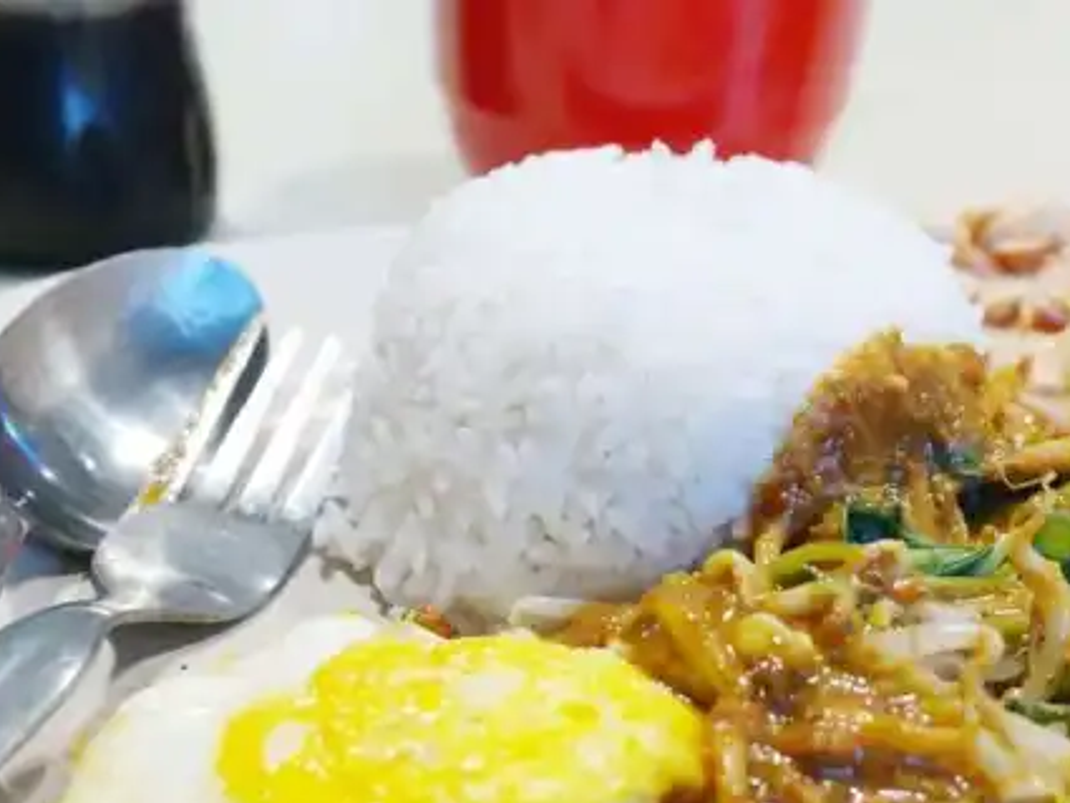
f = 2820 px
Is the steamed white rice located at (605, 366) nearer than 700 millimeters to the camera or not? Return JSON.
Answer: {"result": true}
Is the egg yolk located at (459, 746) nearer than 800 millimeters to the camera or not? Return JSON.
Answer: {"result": true}
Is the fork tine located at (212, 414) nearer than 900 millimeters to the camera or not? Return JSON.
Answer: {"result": true}
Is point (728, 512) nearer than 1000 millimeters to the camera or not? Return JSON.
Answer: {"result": true}
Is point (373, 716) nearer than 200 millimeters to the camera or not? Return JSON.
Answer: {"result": false}
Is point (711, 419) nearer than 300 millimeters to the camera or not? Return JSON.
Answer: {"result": false}
